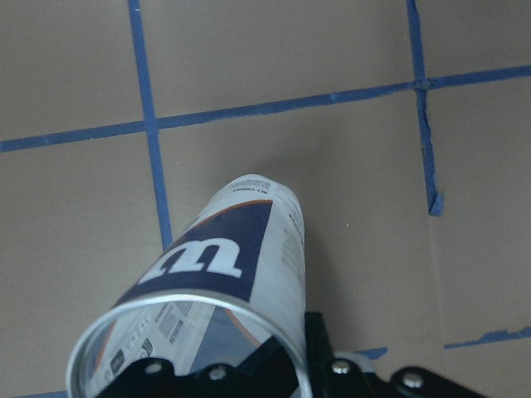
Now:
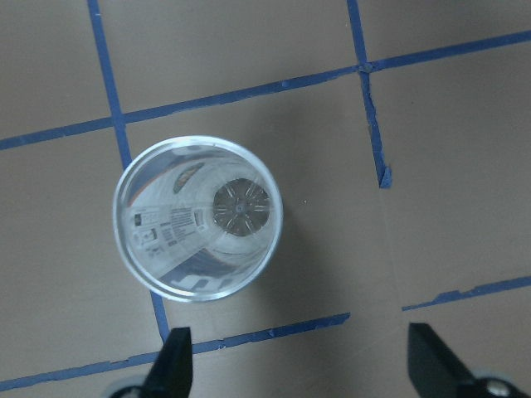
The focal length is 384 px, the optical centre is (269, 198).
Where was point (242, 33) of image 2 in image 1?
[291, 39]
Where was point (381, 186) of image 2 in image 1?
[430, 213]
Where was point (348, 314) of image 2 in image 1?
[384, 349]
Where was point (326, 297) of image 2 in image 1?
[363, 329]
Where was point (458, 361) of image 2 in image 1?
on the gripper
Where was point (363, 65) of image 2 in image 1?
[421, 81]
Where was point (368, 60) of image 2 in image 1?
[427, 76]
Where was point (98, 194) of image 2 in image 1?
[124, 203]
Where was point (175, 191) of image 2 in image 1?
moved
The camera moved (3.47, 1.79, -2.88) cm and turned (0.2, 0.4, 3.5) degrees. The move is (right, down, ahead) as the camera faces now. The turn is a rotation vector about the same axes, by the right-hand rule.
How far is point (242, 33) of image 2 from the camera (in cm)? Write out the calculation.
Same point in image 1: (291, 39)
Lens distortion: small
Without the rotation = (291, 39) rotated by (-0.2, -0.4, -3.5) degrees = (279, 40)
Shift in x = 279 - 242 = 37 px
Pixels from centre = 279 - 269 = 10 px
Depth = (focal length × move right - pixels from centre × move ahead) / shift = (384 × 3.47 - 10 × (-2.88)) / 37 = (1332.48 - (-28.8)) / 37 = 1361.28 / 37 = 36.8 cm
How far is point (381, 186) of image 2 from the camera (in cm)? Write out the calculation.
Same point in image 1: (430, 213)
Lens distortion: small
Without the rotation = (430, 213) rotated by (-0.2, -0.4, -3.5) degrees = (428, 205)
Shift in x = 428 - 381 = 47 px
Pixels from centre = 428 - 269 = 159 px
Depth = (focal length × move right - pixels from centre × move ahead) / shift = (384 × 3.47 - 159 × (-2.88)) / 47 = (1332.48 - (-457.92)) / 47 = 1790.4 / 47 = 38.1 cm
